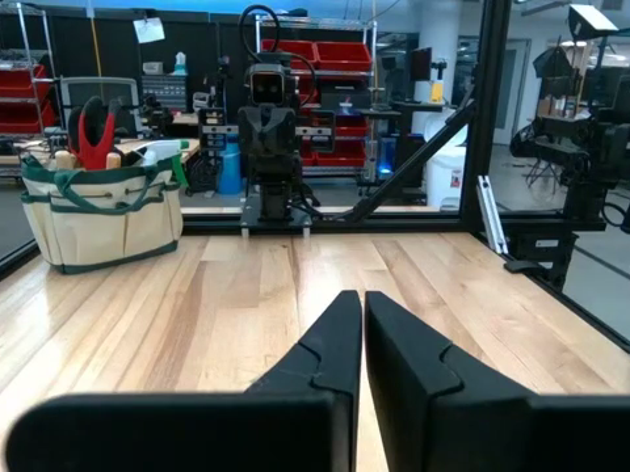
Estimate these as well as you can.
please estimate depth for the point at (x=427, y=25)
Answer:
Approximately 14.3 feet
The point at (x=395, y=144) to the point at (x=210, y=72), how far?
Answer:
Approximately 7.0 feet
What is the depth value of the point at (x=210, y=72)?
Answer:
Approximately 14.9 feet
Need to know the nearer one: the point at (x=421, y=449) or the point at (x=395, y=144).
Answer:
The point at (x=421, y=449)
